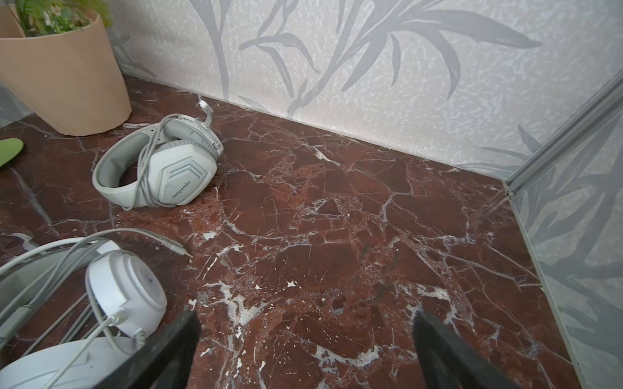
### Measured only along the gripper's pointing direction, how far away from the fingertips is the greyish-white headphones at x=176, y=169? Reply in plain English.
About 26.2 cm, forward only.

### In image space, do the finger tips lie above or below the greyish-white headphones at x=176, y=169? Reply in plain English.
In the picture, the finger tips are below the greyish-white headphones at x=176, y=169.

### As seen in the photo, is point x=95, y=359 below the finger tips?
Yes.

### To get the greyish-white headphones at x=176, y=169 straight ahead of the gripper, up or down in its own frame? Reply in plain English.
It's down in the gripper's frame.

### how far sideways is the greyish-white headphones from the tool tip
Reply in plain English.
Probably 19.3 cm to the left.

